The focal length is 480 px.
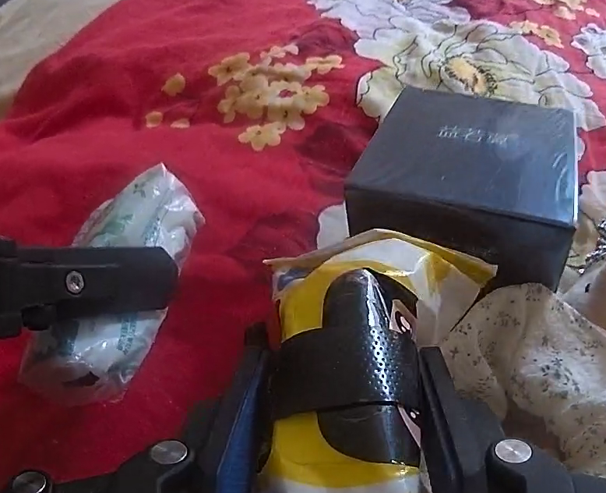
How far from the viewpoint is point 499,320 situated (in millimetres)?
143

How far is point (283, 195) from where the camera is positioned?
231 millimetres

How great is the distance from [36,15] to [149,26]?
208mm

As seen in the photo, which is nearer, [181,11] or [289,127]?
[289,127]

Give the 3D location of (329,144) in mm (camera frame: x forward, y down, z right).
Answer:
(253, -54, 14)

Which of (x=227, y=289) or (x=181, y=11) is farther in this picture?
(x=181, y=11)

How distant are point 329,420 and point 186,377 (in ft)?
0.35

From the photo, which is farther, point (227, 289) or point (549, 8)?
point (549, 8)

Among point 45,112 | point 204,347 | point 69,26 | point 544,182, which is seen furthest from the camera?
point 69,26

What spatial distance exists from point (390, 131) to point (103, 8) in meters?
0.39

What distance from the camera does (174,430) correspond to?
0.17 m

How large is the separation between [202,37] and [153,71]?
50 millimetres

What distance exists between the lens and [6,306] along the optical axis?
77 mm

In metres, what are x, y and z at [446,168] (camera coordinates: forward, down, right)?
(0.148, -0.025, 0.046)

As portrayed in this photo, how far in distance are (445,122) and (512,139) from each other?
2.6cm

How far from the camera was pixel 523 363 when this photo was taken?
0.13m

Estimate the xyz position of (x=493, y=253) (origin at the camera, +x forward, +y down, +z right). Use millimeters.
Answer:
(140, 2, 58)

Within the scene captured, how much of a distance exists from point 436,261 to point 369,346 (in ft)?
0.14

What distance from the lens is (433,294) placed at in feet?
0.42

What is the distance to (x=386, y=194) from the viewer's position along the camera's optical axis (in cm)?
14.6

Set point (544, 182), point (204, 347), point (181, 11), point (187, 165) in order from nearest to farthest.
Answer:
point (544, 182) < point (204, 347) < point (187, 165) < point (181, 11)

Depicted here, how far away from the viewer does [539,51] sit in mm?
291

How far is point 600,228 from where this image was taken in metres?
0.17
